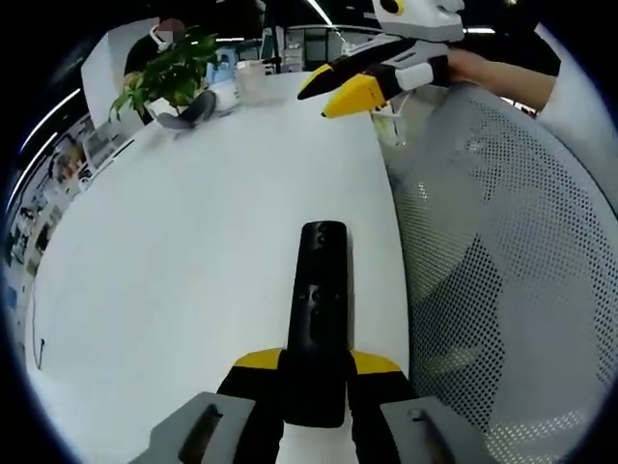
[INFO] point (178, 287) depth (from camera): 6.0 inches
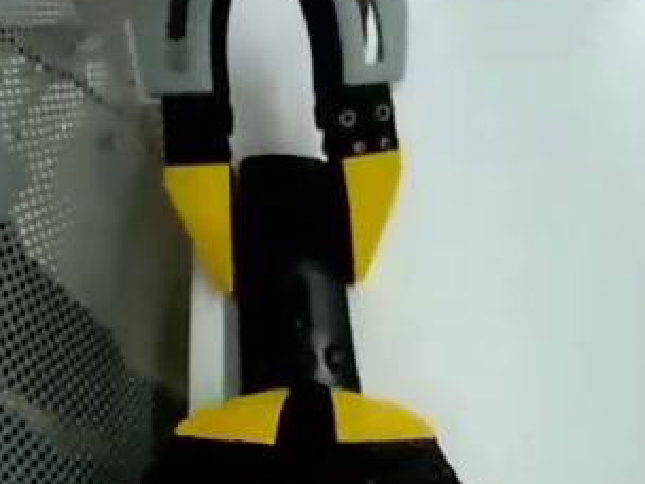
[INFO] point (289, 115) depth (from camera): 8.2 inches
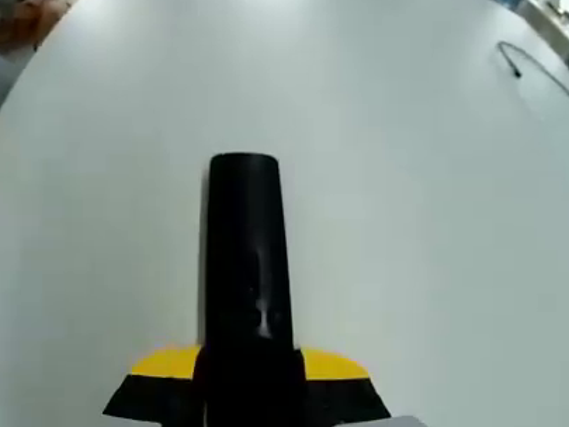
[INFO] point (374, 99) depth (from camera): 8.3 inches
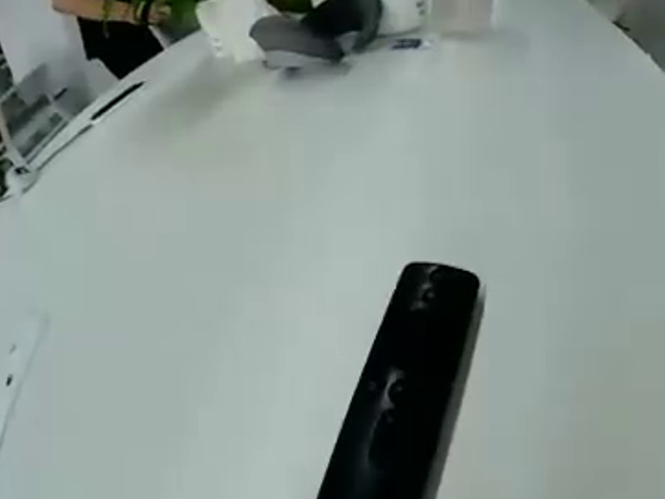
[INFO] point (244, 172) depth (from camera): 12.0 inches
